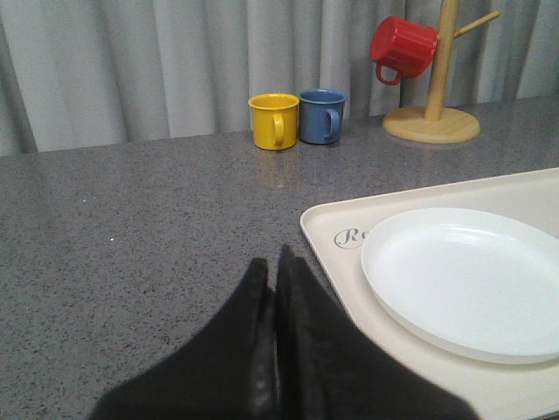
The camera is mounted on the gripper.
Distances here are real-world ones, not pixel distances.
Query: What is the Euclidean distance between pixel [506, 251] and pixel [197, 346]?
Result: About 39.6 cm apart.
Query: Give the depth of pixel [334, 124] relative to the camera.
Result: It's roughly 63.1 cm from the lens.
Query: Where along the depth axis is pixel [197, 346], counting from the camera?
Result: It's roughly 7.4 cm from the lens.
